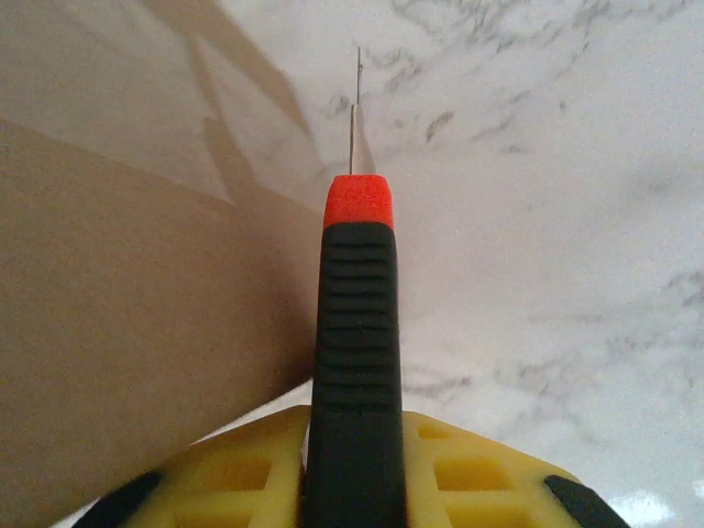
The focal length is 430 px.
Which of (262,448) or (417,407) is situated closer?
(262,448)

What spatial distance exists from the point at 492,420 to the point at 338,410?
123 mm

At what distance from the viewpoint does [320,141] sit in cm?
19.7

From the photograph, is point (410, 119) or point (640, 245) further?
point (410, 119)

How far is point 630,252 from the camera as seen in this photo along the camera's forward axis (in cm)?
16.0

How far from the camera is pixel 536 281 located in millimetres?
169

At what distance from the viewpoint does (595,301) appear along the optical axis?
16.2cm

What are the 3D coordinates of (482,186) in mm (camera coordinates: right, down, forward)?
(53, -33, 176)

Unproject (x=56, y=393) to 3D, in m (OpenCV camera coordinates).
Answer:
(-0.043, 0.018, 0.062)

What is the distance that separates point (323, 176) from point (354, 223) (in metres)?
0.118

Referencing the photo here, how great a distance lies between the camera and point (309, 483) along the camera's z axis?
0.065m

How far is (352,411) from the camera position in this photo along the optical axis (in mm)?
69

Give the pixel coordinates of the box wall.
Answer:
(133, 331)

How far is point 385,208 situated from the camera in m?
0.084

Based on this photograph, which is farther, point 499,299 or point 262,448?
point 499,299

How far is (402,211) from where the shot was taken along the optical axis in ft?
0.607

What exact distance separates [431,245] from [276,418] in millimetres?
115

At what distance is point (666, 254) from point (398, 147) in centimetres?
11.0
